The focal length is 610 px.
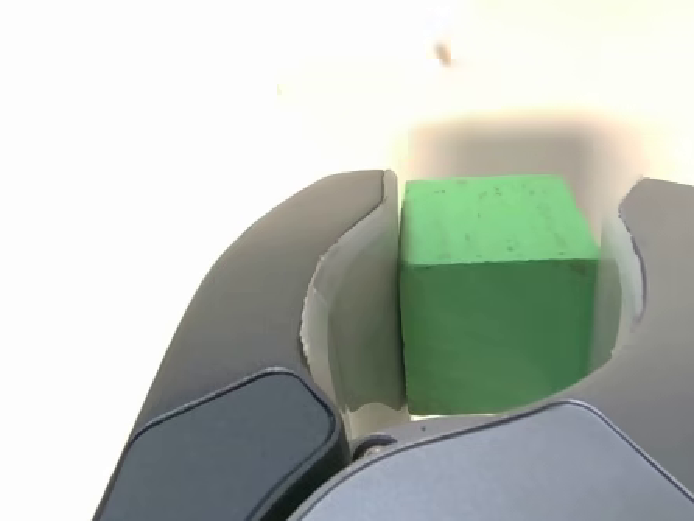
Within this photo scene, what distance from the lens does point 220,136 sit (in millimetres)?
218

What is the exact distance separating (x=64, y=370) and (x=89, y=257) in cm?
5.8

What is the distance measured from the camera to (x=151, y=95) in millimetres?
214

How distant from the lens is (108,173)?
9.00 inches

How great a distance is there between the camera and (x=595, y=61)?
0.194m

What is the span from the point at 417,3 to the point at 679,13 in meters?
0.085

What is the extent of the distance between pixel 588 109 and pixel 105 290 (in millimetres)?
197

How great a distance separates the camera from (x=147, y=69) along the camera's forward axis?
0.210 m

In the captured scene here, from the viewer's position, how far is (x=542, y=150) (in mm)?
209

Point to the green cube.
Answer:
(498, 293)

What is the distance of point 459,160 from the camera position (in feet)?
0.700

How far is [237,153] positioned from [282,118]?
0.070ft

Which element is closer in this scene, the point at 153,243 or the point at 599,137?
the point at 599,137

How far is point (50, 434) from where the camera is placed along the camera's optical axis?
0.940 ft

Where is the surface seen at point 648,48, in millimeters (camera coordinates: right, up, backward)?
(100, 70, -191)

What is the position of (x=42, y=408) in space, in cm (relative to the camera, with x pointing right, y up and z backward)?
(-13.3, -6.5, -28.1)

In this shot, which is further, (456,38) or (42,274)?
(42,274)

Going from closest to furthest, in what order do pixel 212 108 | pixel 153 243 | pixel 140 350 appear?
pixel 212 108 < pixel 153 243 < pixel 140 350
